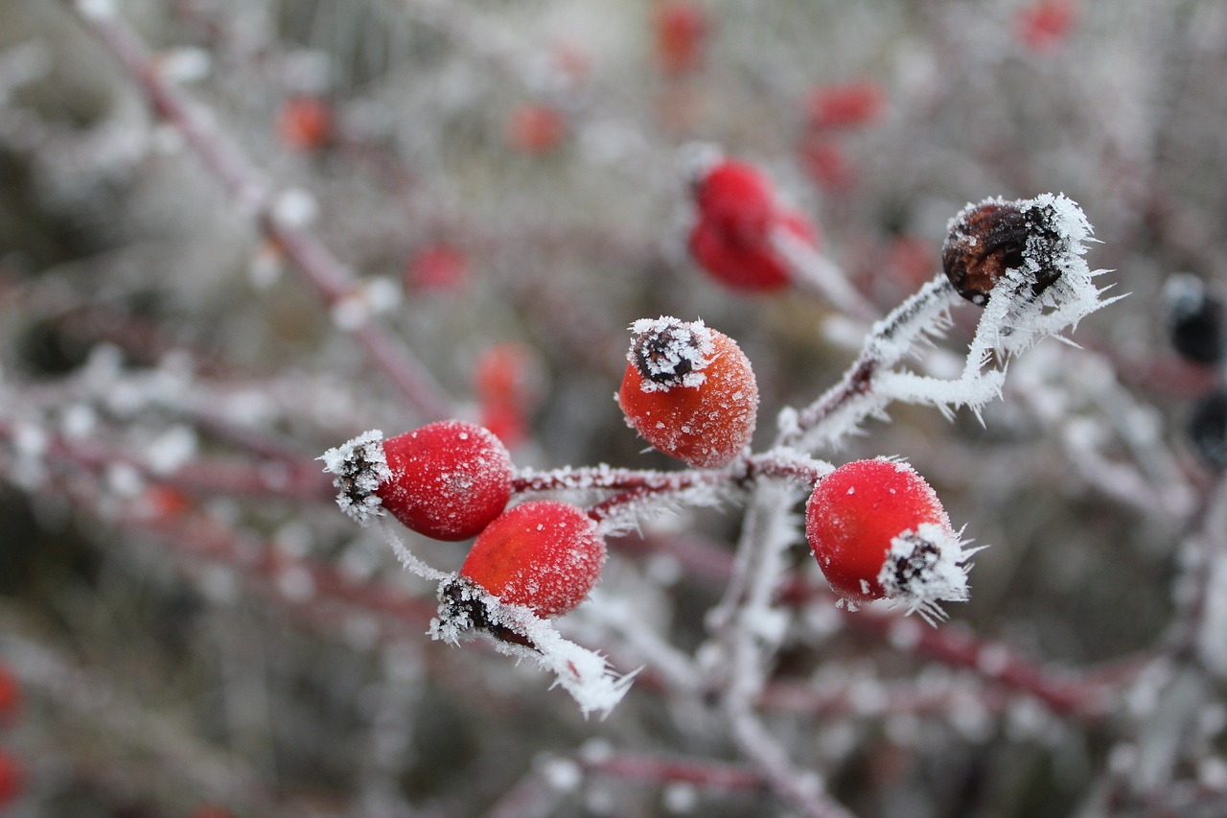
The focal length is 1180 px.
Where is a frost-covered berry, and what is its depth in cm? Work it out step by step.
Position in the image: (425, 477)
Edge pixels: (327, 469), (511, 481)
Size in pixels = sqrt((511 - 327)**2 + (481 - 469)**2) = 184 px
True size ~ 1.6 cm
Distance = focal length * true size / size in pixels = 1180 * 1.6 / 184 = 10.3 cm
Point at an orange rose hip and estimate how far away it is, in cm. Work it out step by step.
Position in the image: (688, 390)
Edge pixels: (639, 320), (734, 457)
Size in pixels = sqrt((734 - 639)**2 + (457 - 320)**2) = 167 px
True size ~ 1.4 cm
Distance = focal length * true size / size in pixels = 1180 * 1.4 / 167 = 9.9 cm
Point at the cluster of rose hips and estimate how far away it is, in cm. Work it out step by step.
Position in the image: (683, 425)
Edge pixels: (340, 484), (934, 494)
Size in pixels = sqrt((934 - 340)**2 + (494 - 484)**2) = 594 px
True size ~ 5.0 cm
Distance = focal length * true size / size in pixels = 1180 * 5.0 / 594 = 9.9 cm
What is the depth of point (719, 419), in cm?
10.0
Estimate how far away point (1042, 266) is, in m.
0.09
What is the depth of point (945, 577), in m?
0.09
